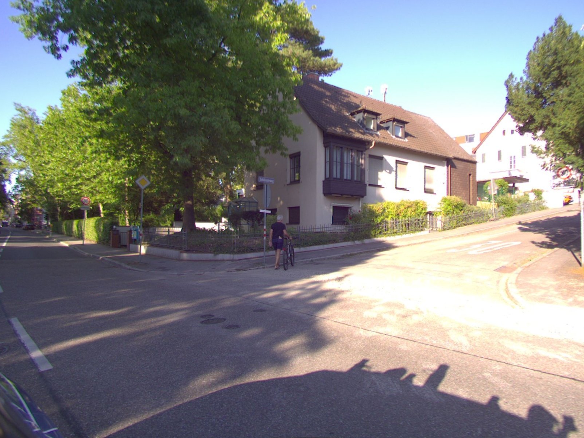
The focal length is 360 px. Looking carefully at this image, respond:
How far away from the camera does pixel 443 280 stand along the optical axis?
859 cm

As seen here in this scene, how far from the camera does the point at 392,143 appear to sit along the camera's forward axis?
76.3ft

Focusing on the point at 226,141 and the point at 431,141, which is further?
the point at 431,141

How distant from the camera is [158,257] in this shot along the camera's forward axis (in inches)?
671

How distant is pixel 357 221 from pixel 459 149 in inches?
665

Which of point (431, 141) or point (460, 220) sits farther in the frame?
point (431, 141)

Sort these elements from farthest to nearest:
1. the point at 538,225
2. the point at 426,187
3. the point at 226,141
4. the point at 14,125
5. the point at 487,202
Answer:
the point at 14,125 > the point at 487,202 > the point at 426,187 > the point at 538,225 > the point at 226,141

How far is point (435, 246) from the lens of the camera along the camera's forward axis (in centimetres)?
1534

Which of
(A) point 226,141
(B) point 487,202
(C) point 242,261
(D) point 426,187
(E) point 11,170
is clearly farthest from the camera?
(E) point 11,170

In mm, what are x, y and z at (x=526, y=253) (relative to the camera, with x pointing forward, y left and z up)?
(11870, -7872, -1143)

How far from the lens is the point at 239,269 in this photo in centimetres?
1280

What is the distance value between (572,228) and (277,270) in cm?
1626

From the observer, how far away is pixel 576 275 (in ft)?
26.1

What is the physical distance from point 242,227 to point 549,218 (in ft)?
66.9

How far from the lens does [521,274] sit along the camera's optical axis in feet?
28.7

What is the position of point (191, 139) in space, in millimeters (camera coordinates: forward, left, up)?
(12537, 3398, 2632)

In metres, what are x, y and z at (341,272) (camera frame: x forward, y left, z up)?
(10.20, -1.41, -1.46)

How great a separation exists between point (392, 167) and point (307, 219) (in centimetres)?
730

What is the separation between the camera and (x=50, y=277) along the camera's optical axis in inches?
427

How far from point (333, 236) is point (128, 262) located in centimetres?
950

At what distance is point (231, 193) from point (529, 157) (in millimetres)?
35895

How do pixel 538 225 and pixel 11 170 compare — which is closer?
pixel 538 225

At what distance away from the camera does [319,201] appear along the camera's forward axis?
20436 mm
